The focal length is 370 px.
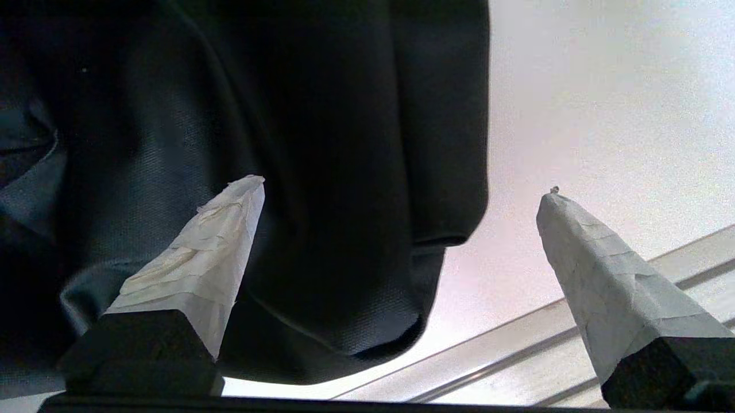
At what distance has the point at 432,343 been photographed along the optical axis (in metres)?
0.257

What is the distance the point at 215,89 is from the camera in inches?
5.70

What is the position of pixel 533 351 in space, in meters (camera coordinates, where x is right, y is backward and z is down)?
(0.116, -0.262, 0.099)

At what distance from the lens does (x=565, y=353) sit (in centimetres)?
26.3

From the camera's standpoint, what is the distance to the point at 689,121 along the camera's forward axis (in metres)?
0.258

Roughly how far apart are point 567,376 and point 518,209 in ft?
0.414

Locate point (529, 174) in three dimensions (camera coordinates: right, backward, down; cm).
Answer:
(10.8, -25.3, -2.5)

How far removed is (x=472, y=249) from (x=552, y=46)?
146 millimetres

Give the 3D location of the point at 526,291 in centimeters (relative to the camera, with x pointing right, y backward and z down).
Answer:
(10.9, -25.8, 5.6)

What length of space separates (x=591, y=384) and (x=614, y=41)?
0.784 ft

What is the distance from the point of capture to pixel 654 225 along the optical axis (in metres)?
0.261

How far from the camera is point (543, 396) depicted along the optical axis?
0.867ft

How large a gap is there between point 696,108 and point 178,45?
32.1 cm

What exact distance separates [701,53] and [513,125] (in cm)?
14.1

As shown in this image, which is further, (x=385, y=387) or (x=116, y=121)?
(x=385, y=387)

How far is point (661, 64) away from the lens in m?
0.254

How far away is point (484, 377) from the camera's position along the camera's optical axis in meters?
0.261

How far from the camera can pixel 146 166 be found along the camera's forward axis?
14.4 centimetres

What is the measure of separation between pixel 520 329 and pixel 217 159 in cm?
22.6

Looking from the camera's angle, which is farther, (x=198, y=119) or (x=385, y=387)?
(x=385, y=387)

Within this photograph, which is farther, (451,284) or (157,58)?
(451,284)
